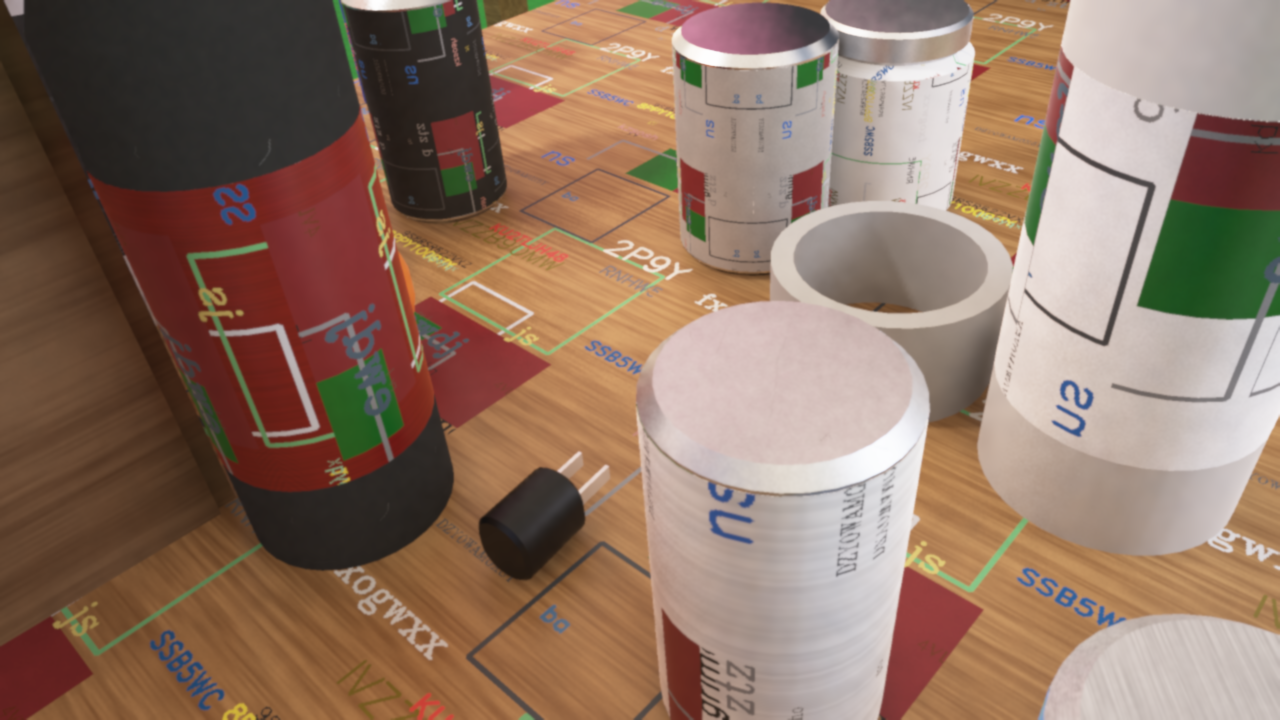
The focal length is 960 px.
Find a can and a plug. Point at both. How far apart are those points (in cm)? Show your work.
Can: at (778, 509), depth ≈ 19.6 cm
Plug: at (537, 518), depth ≈ 31.8 cm
Difference in the image plane ≈ 6.6 cm
Depth difference = 31.8 − 19.6 = 12.2 cm
Straight-line distance = √(difference in the image plane² + depth difference²) = √(6.6² + 12.2²) = 13.9 cm
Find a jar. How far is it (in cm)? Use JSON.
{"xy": [899, 99], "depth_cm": 44.0}
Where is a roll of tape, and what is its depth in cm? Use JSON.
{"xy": [910, 276], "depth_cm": 42.9}
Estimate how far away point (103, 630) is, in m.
0.324
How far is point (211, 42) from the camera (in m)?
0.227
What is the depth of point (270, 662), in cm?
30.9
